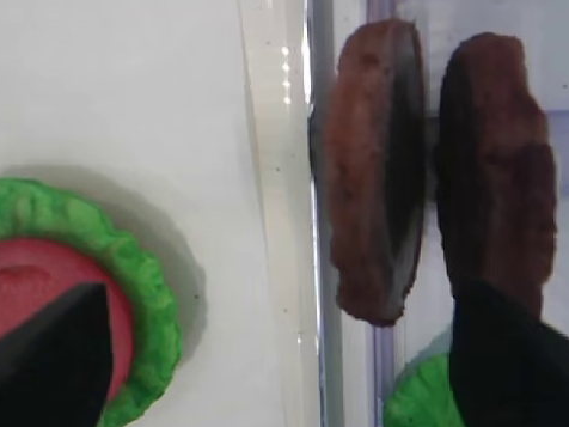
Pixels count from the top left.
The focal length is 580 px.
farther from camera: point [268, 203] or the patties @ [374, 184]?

point [268, 203]

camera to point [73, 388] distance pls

10.3 cm

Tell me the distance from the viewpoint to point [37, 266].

22.2 cm

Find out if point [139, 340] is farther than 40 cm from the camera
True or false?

false

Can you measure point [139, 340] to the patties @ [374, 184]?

13.5 cm

